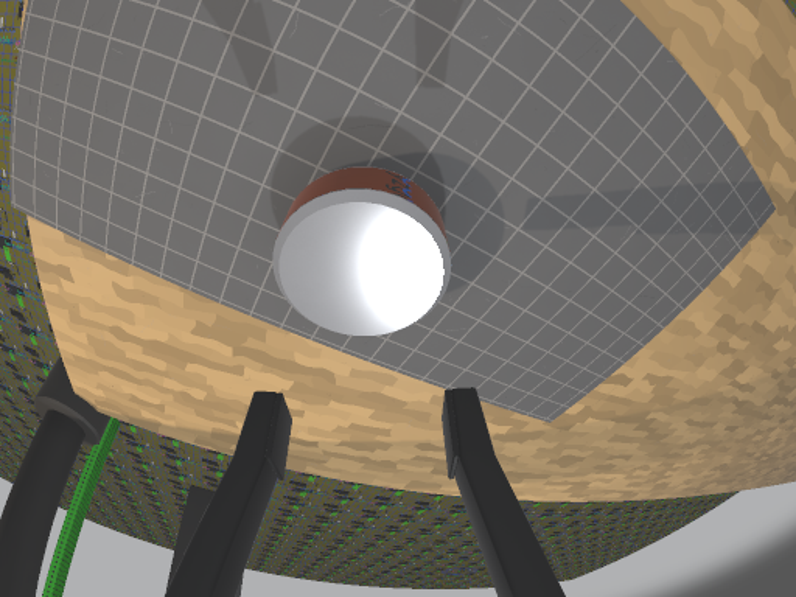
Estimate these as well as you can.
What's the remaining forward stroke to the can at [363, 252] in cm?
7.3
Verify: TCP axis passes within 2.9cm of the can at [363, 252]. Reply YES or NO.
YES
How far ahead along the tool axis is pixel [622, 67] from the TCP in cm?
10.7
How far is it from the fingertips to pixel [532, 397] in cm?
22.1
